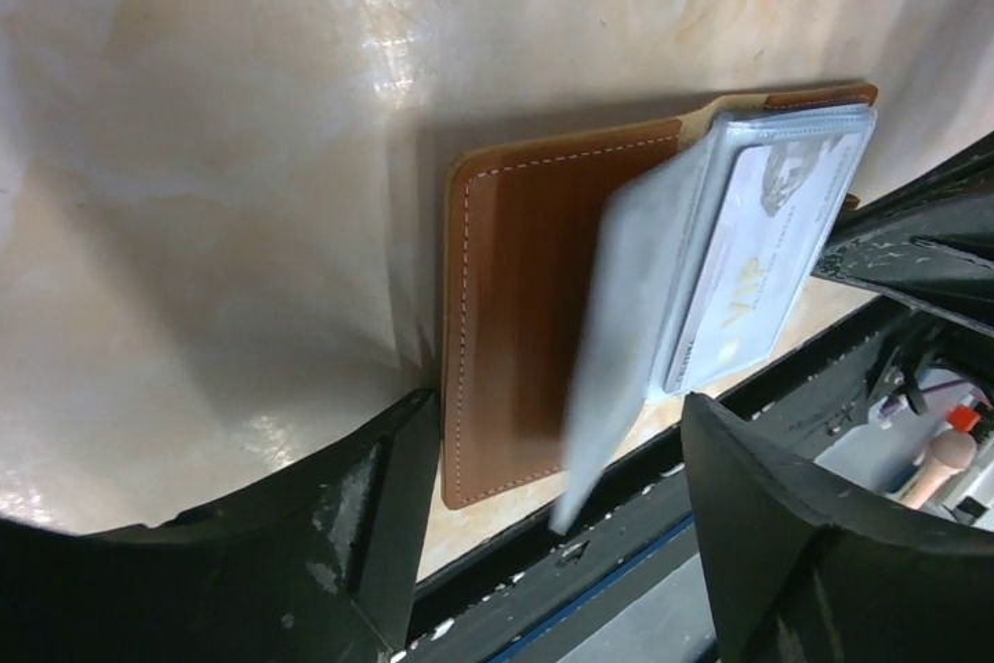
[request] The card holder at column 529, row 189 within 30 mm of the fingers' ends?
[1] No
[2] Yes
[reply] [1]
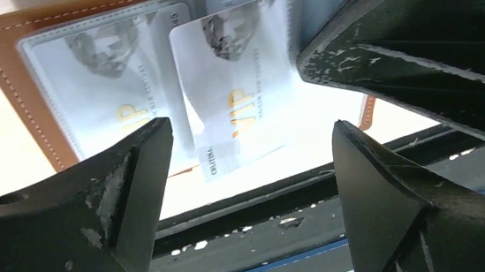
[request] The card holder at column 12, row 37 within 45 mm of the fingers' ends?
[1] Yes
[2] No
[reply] [2]
